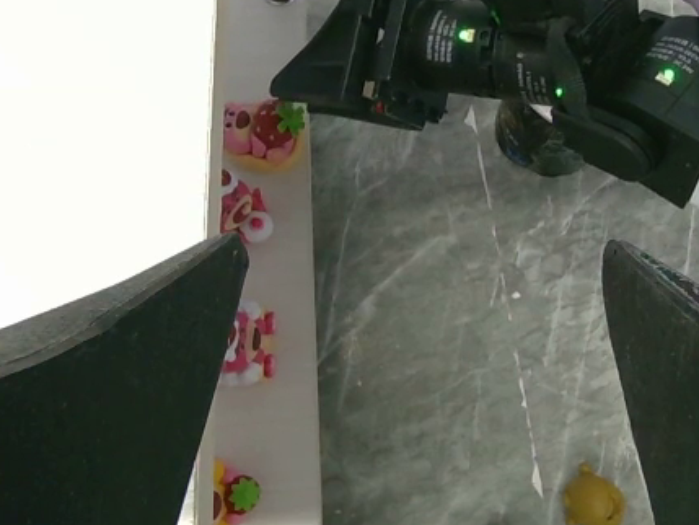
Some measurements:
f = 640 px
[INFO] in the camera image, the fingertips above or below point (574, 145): Below
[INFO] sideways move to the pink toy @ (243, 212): Left: 13.1 cm
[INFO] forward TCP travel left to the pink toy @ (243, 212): 16.8 cm
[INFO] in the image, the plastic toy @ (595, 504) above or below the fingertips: Below
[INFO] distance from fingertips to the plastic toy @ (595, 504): 36.8 cm
